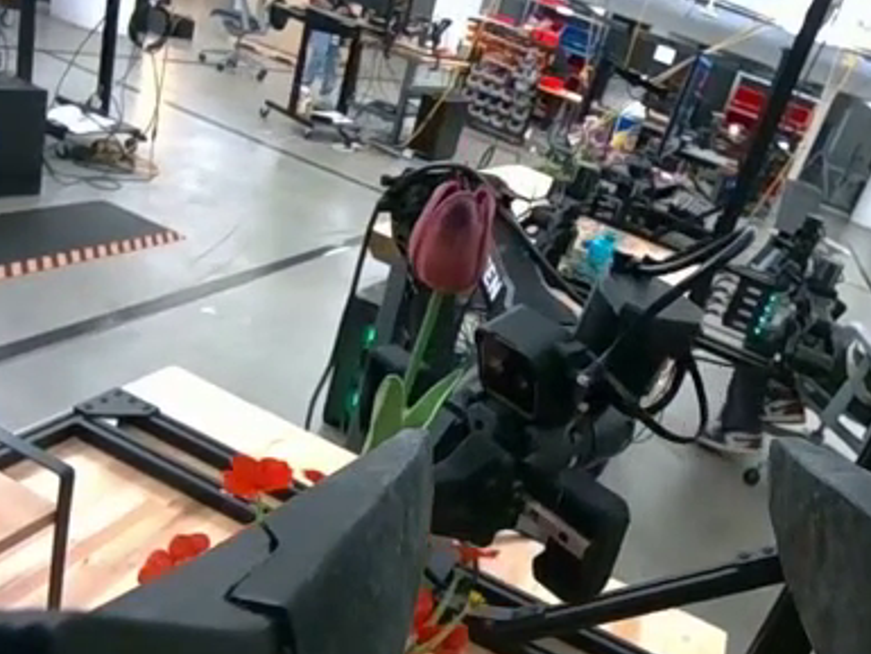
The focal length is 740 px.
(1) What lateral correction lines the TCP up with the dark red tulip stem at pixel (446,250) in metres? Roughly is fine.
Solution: It's 0.05 m left.
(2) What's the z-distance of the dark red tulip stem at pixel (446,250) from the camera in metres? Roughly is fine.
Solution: It's about 0.31 m away.
